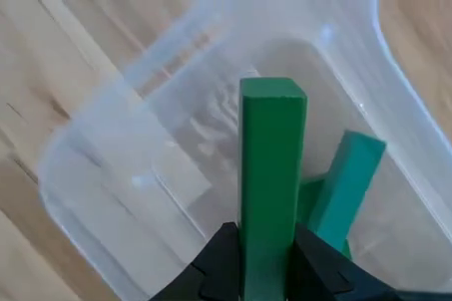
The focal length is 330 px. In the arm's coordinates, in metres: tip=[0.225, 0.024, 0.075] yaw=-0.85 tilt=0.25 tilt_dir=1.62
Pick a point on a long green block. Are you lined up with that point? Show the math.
Long green block: pixel (272, 189)
Going straight down, the gripper lands at: (259, 235)
Error right in the image ≈ 0.006 m
Error up in the image ≈ 0.022 m
Image right, in the arm's axes = (cos(yaw), sin(yaw)) = (cos(-0.85), sin(-0.85)) = (0.660, -0.751)
Image up, in the arm's axes = (-sin(yaw), cos(yaw)) = (0.751, 0.660)
Move = error right × image right + error up × image up = 0.006 × (0.660, -0.751) + 0.022 × (0.751, 0.660) = (0.020, 0.010) m
Goal = tip + move = (0.225, 0.024) + (0.020, 0.010) = (0.245, 0.034) m
Length of the move = √(0.020² + 0.010²) = 0.022 m
Lined up (within 0.02 m)? 0.022 ≥ 0.02, so no
